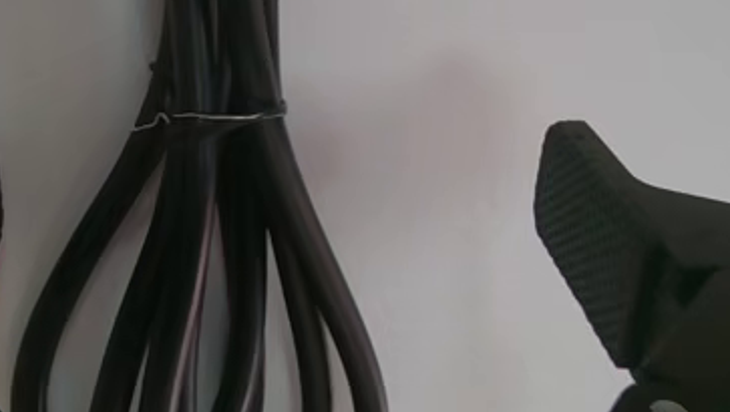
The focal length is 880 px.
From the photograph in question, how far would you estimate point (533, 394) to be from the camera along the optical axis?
0.194 m

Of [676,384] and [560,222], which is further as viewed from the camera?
[560,222]

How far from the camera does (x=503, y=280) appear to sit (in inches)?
7.41

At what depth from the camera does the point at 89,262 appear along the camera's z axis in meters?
0.149

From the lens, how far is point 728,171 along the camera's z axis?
207mm

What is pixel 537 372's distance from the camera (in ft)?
0.636

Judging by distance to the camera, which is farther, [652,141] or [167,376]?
[652,141]

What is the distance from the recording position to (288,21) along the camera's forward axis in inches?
6.27

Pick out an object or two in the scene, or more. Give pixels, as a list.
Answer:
- thick power cord (228, 19)

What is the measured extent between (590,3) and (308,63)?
64 mm

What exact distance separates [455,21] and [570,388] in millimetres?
81

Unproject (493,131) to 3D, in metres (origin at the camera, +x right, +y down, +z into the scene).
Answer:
(0.025, -0.015, 0.182)

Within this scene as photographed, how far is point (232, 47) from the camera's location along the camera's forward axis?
0.139 meters

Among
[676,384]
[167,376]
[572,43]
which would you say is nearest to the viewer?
[676,384]

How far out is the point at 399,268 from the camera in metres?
0.178

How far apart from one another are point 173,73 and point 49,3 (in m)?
0.028

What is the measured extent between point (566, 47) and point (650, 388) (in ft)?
0.355

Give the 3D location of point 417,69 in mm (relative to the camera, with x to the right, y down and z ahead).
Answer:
(10, -27, 173)
